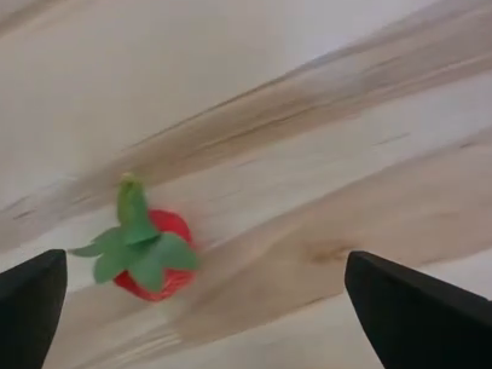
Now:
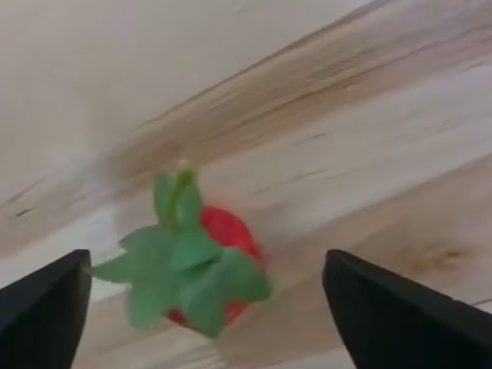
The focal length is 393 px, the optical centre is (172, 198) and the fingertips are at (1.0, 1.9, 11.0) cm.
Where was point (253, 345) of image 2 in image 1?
[202, 324]
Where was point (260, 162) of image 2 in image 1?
[206, 181]
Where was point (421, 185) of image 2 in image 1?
[323, 198]
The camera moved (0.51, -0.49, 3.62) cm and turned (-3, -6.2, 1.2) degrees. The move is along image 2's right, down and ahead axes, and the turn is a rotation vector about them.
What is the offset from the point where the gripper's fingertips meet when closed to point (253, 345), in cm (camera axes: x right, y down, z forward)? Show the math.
Match in image 1: (202, 324)
Lens distortion: small
Corrected for the turn = (202, 324) rotated by (3, 6.2, -1.2) degrees = (247, 302)
Disparity in y = 302 − 345 = -43 px
Pixels from centre = 302 − 198 = 104 px
Depth = (focal length × move down − pixels from centre × move ahead) / disparity = (393 × (-0.49) − 104 × 3.62) / (-43) = (-192.57 − 376.48) / (-43) = -569.05 / (-43) = 13.2 cm
Right of the camera = (x − centre x) × depth / focal length = (253 − 172) × 13.2 / 393 = 2.7 cm
Down from the camera = (y − centre y) × depth / focal length = (345 − 198) × 13.2 / 393 = 4.9 cm
From the fingertips = (right, down, depth) − fingertips = (2.7, 4.9, 13.2) − (1.0, 1.9, 11.0) = (1.7, 3.0, 2.2) cm
If I closed now, would that point be between the fingertips? no
